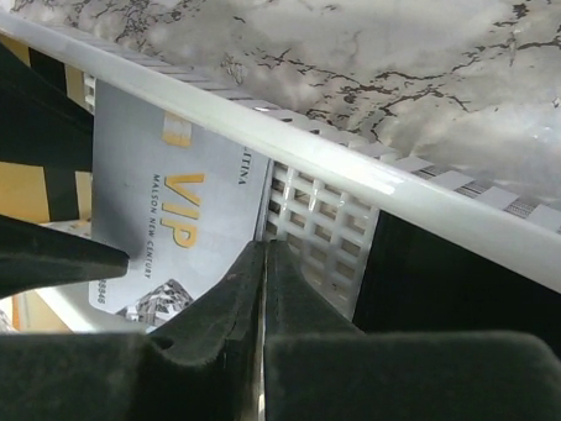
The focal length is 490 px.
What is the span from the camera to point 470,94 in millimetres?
105

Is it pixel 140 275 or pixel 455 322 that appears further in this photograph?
pixel 140 275

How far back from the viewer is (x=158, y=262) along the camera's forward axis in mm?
161

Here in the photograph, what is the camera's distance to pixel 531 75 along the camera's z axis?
9.6 cm

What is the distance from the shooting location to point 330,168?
0.286 ft

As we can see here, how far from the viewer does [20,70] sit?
132 mm

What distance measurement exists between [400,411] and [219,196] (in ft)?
0.389

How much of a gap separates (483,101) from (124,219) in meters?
0.112

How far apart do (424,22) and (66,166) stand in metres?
0.122

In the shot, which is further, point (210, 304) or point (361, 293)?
point (361, 293)

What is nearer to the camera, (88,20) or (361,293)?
(361,293)

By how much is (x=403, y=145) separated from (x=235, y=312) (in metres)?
0.060

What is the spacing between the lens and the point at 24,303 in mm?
280

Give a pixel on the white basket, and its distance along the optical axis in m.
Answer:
(384,178), 0.081 m

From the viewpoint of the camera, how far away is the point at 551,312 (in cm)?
9.4

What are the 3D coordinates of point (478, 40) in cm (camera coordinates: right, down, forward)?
(4.2, -3.6, 10.0)

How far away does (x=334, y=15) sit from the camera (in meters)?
0.121

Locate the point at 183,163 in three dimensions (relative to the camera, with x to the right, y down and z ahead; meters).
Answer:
(-0.029, -0.014, 0.144)
